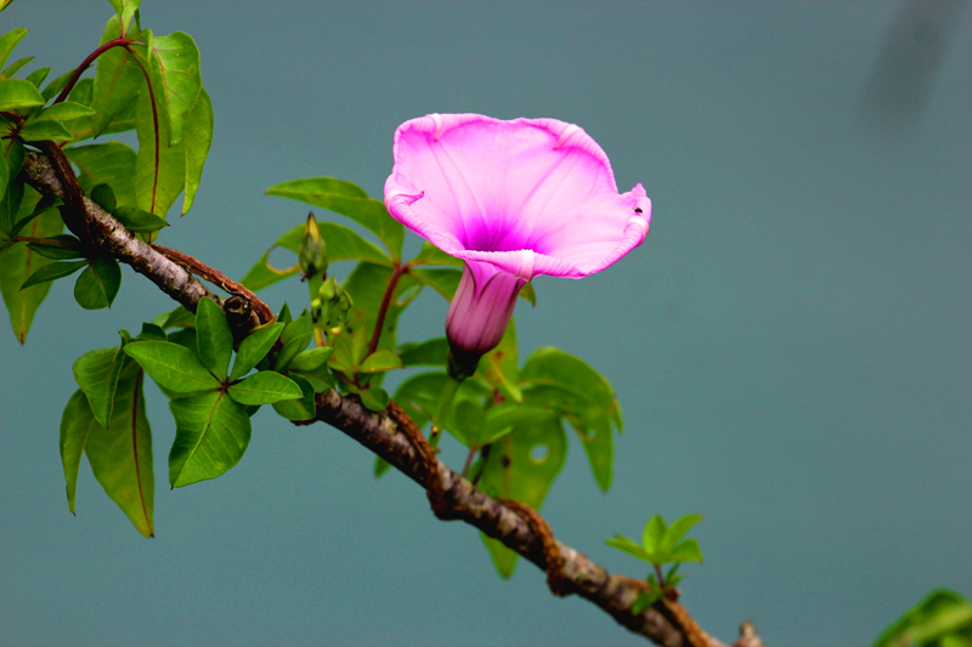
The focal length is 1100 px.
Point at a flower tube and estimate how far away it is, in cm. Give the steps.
Location: (509, 211)
Edges: (385, 192), (645, 233)
Size in the image = √((645 - 385)² + (233 - 192)²) = 263 px
True size ≈ 7.0 cm
Depth = focal length · true size / size in the image = 1100 · 7.0 / 263 = 29.3 cm
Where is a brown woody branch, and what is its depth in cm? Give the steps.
Location: (113, 233)
Edges: (26, 160), (252, 328)
Size in the image = √((252 - 26)² + (328 - 160)²) = 282 px
True size ≈ 6.9 cm
Depth = focal length · true size / size in the image = 1100 · 6.9 / 282 = 26.9 cm
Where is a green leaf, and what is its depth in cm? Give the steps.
Location: (157, 151)
Edges: (147, 32), (162, 216)
Size in the image = √((162 - 147)² + (216 - 32)²) = 185 px
True size ≈ 4.7 cm
Depth = focal length · true size / size in the image = 1100 · 4.7 / 185 = 27.9 cm
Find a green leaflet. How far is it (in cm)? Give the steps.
Location: (126, 455)
Edges: (120, 380), (140, 532)
Size in the image = √((140 - 120)² + (532 - 380)²) = 153 px
True size ≈ 4.2 cm
Depth = focal length · true size / size in the image = 1100 · 4.2 / 153 = 30.2 cm
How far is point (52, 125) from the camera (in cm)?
25.0
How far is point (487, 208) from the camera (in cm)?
29.9
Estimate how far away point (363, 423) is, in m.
0.317
